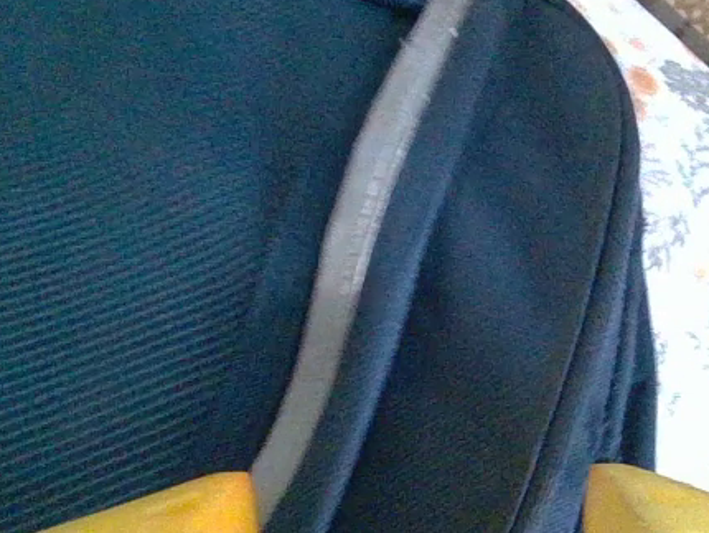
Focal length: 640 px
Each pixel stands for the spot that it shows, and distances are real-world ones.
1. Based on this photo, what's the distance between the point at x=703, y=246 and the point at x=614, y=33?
19.4 cm
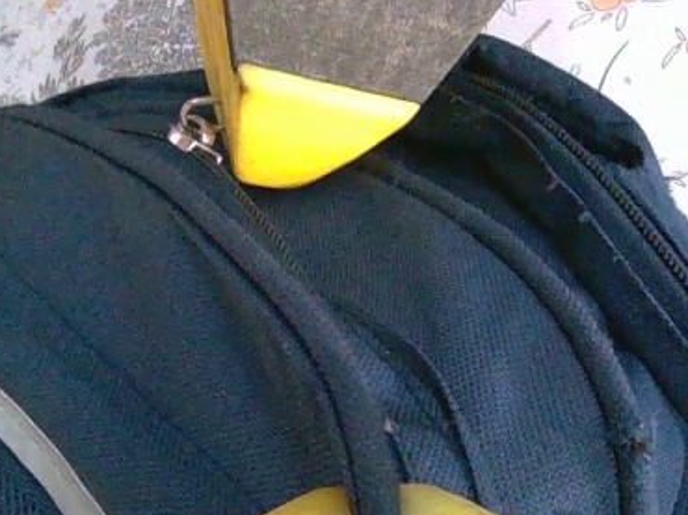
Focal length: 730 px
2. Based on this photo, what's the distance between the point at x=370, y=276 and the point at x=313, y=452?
3.8 cm
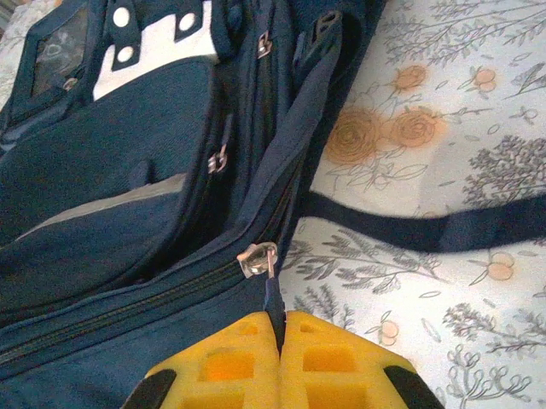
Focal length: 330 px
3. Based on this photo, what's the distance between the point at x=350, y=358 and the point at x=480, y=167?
17.1 cm
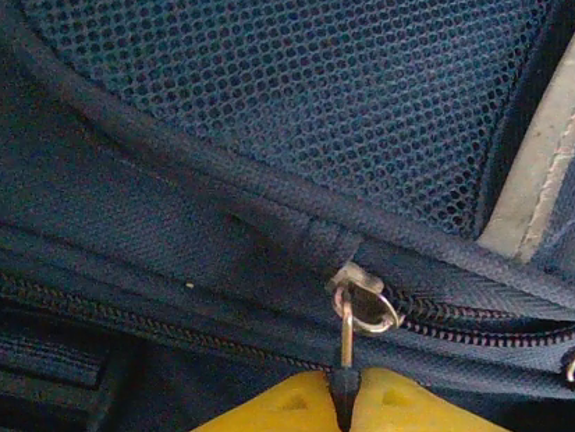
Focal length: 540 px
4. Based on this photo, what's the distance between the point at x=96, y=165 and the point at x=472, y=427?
7.5 cm
